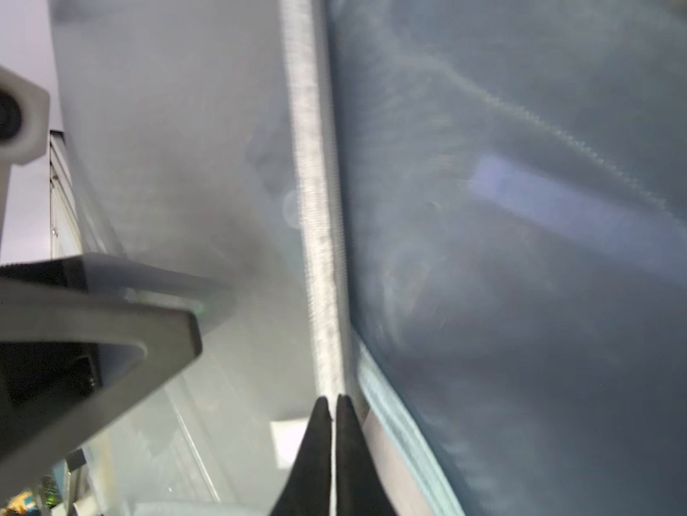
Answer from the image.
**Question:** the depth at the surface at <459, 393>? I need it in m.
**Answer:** 0.100

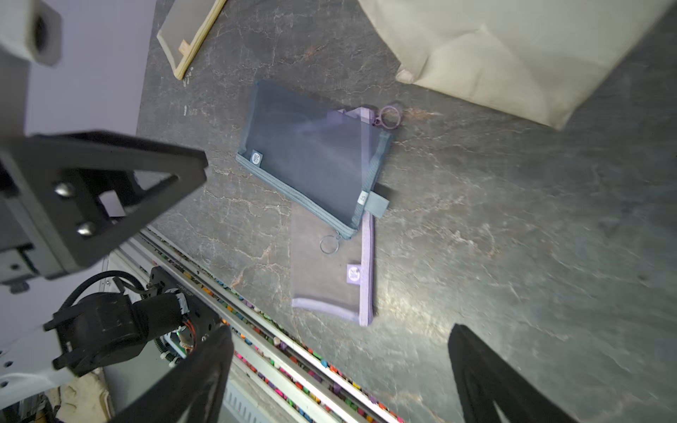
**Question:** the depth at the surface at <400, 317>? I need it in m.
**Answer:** 0.256

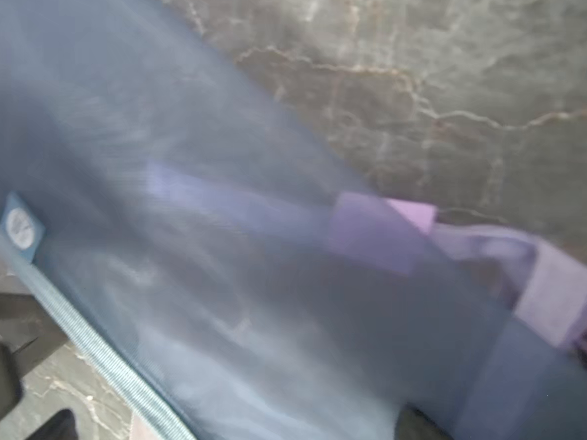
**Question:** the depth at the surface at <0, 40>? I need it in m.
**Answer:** 0.120

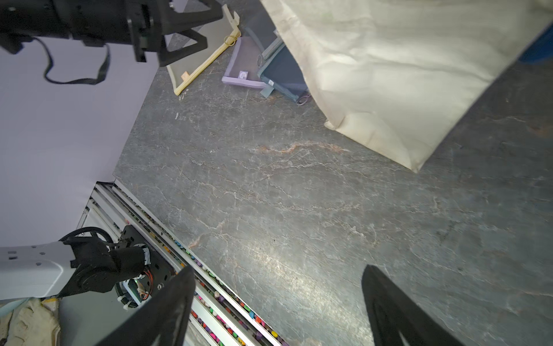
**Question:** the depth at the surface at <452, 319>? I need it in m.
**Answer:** 0.235

